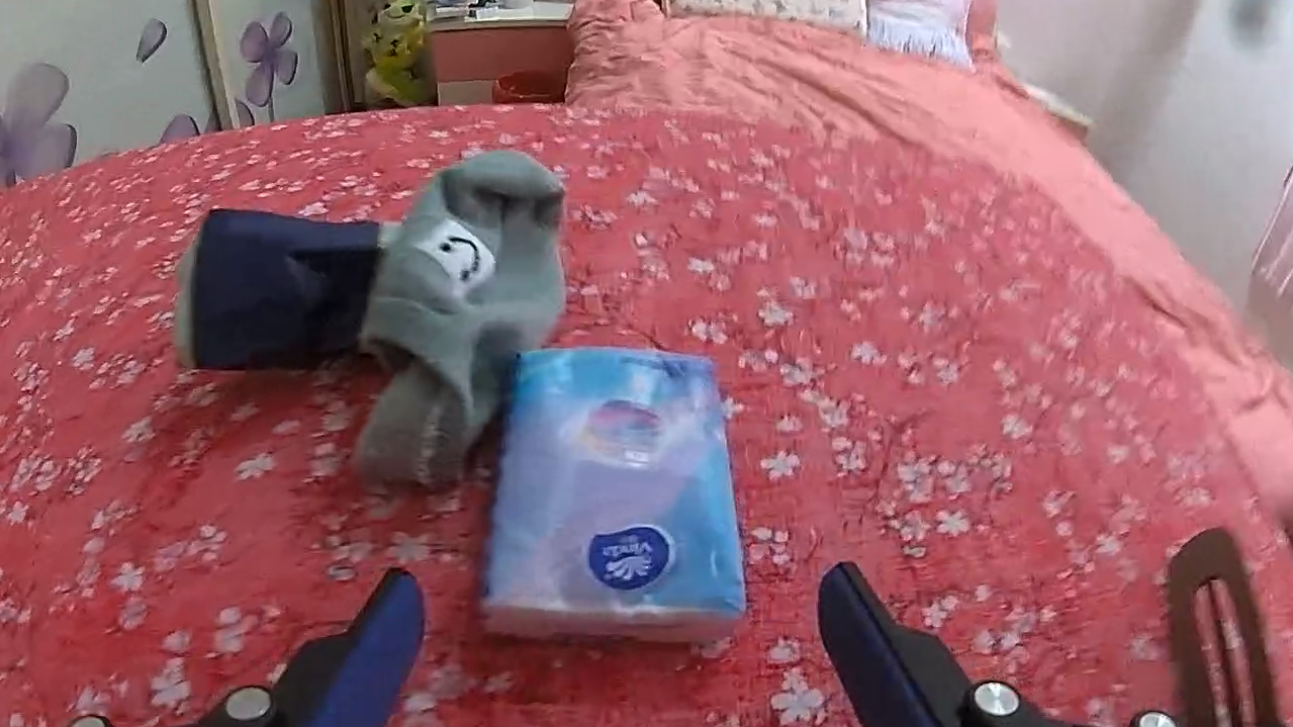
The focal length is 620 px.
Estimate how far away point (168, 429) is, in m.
0.159
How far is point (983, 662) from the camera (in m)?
0.132
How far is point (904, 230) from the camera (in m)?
0.268
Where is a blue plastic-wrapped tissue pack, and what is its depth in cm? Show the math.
Position in the image: (614, 508)
Opposite edges: (498, 490), (732, 496)
Apparent size = sqrt((732 - 498)^2 + (496 - 490)^2) = 234 px
True size: about 5.2 cm
Distance = focal length * true size / apparent size = 620 * 5.2 / 234 = 13.8 cm
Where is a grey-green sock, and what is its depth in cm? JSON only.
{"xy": [467, 292], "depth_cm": 15.7}
